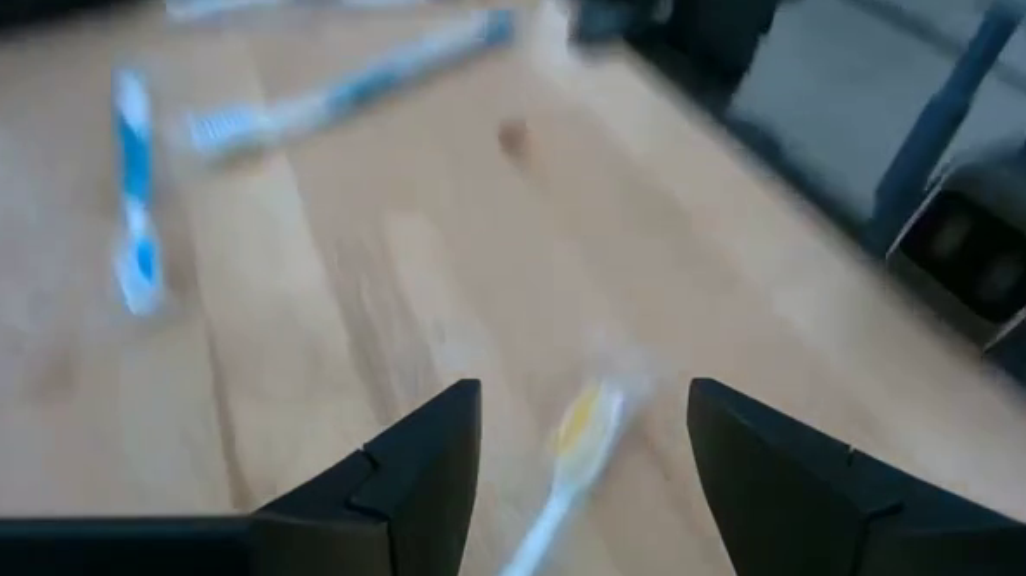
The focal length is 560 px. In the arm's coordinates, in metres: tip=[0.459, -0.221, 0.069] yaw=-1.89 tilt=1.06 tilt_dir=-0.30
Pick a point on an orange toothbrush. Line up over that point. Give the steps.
Orange toothbrush: pixel (557, 476)
Spot straight below the gripper: (579, 521)
Gap right in the picture ~ -0.005 m
Gap up in the picture ~ 0.013 m
Picture right, in the arm's axes = (cos(yaw), sin(yaw)) = (cos(-1.89), sin(-1.89)) = (-0.314, -0.949)
Picture up, in the arm's axes = (-sin(yaw), cos(yaw)) = (0.949, -0.314)
Move = gap right * picture right + gap up * picture up = -0.005 * (-0.314, -0.949) + 0.013 * (0.949, -0.314) = (0.014, 0.001) m
Goal = tip + move = (0.459, -0.221) + (0.014, 0.001) = (0.473, -0.220) m
Length of the move = sqrt(0.014**2 + 0.001**2) = 0.014 m
Already lined up (within 0.02 m)? 0.014 < 0.02, so yes
